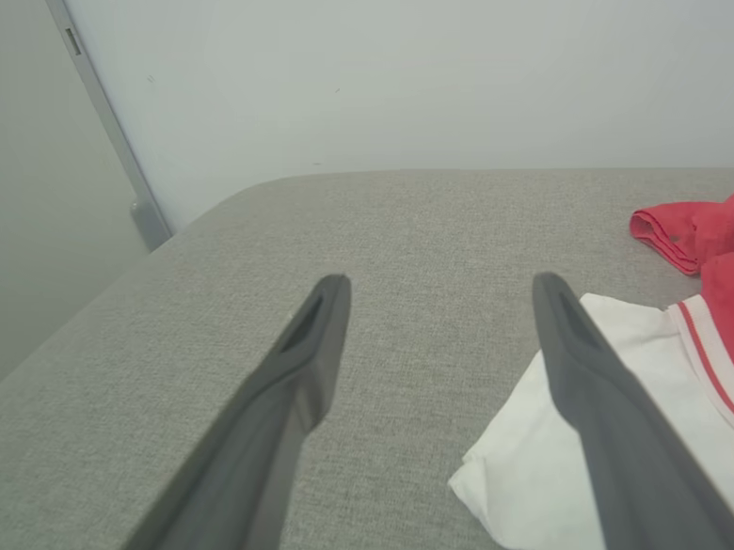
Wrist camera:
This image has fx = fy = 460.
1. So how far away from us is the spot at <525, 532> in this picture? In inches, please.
That's 6.6 in.
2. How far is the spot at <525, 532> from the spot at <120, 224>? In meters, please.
Best guess: 0.863 m.
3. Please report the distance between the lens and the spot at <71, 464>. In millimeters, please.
The camera is 258 mm from the spot at <71, 464>.
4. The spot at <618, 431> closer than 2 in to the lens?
nope
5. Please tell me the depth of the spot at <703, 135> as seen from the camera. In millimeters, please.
518 mm from the camera.
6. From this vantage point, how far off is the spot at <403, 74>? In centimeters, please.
Estimated at 61.7 cm.
